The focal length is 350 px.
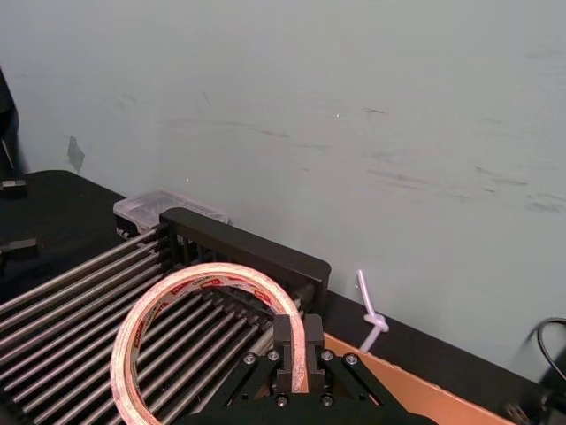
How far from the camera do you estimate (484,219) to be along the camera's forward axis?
308 millimetres

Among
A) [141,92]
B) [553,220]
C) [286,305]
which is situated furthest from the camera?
[141,92]

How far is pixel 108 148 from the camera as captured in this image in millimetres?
628

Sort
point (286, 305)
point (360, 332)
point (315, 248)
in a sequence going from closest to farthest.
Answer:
point (286, 305), point (360, 332), point (315, 248)

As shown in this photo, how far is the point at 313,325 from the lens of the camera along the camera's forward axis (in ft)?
0.542

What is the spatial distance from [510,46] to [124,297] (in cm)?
42.5

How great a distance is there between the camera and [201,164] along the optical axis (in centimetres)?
49.9

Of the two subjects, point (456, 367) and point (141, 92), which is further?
point (141, 92)

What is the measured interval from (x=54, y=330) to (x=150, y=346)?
0.088m

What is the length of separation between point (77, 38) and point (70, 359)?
20.10 inches

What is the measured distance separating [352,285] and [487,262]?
5.95 inches

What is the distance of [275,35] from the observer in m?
0.361

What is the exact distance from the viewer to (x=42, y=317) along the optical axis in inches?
12.17

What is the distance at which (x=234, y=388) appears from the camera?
0.139 meters

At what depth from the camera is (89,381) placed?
29.0 cm

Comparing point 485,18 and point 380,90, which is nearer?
point 485,18

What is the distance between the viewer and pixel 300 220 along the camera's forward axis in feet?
1.410

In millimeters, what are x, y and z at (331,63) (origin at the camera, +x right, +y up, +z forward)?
(45, 150, 337)

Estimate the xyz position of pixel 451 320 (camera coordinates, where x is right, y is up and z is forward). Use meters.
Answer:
(0.174, -0.107, 0.361)

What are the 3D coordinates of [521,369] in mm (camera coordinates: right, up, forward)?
(231, -149, 337)

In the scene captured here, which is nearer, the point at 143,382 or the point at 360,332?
the point at 143,382

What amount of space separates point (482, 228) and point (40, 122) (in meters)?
0.856

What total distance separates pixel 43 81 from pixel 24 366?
59.4 centimetres
